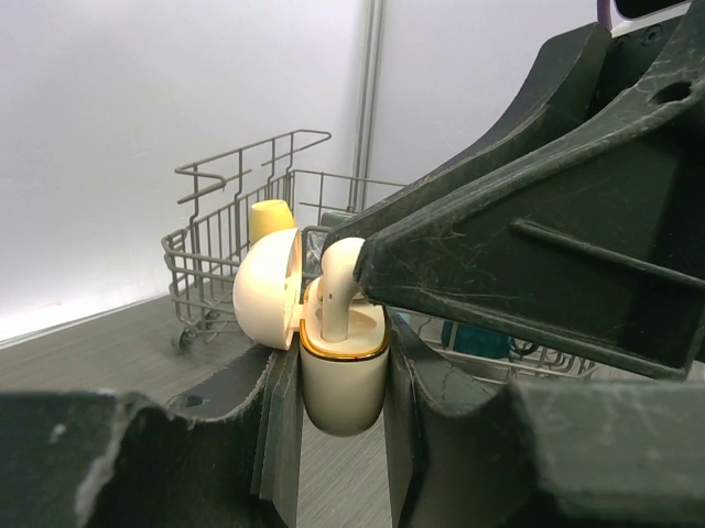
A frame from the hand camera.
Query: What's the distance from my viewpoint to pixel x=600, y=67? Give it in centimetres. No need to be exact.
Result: 14cm.
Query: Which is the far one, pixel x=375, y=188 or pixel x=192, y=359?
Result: Pixel x=375, y=188.
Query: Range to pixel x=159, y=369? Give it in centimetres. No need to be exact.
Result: 52cm.
